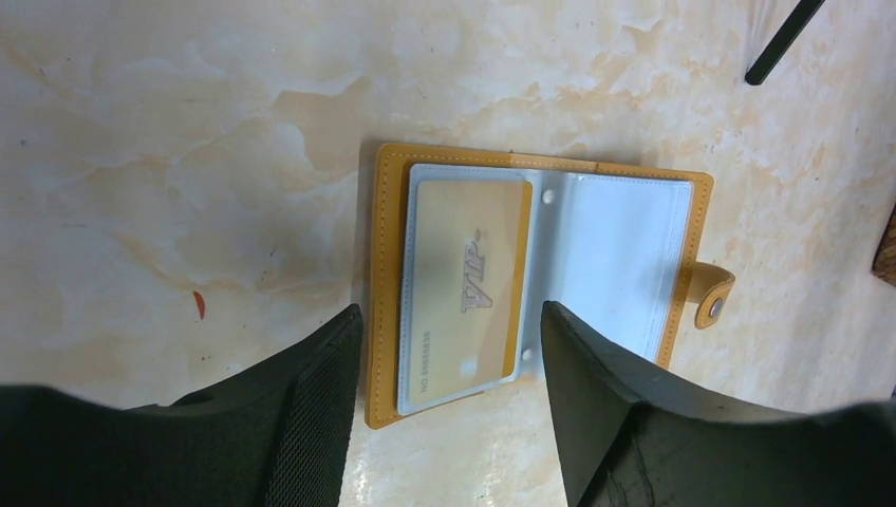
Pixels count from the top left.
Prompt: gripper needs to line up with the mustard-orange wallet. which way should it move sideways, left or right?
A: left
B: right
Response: B: right

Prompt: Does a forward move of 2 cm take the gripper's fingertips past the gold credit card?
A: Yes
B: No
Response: B: No

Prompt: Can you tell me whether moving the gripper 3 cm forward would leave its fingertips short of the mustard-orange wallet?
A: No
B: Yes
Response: B: Yes

